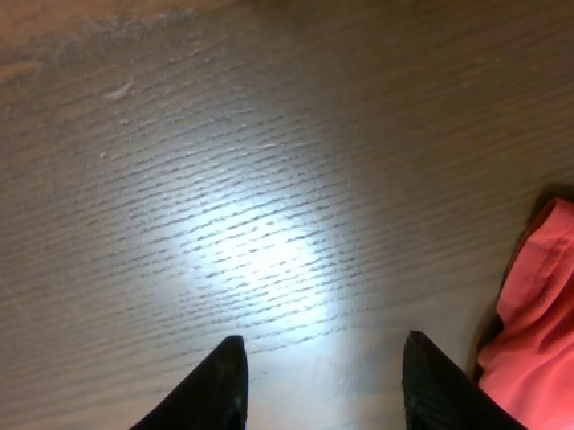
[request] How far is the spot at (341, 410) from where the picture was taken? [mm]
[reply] It's about 261 mm away.
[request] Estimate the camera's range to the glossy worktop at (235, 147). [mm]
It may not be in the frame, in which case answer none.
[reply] It's about 182 mm away.
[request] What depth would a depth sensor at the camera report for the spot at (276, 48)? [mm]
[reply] About 164 mm from the camera.
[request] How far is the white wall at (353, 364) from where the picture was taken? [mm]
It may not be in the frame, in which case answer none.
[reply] none
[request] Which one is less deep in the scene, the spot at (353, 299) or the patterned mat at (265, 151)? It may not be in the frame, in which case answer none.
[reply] none
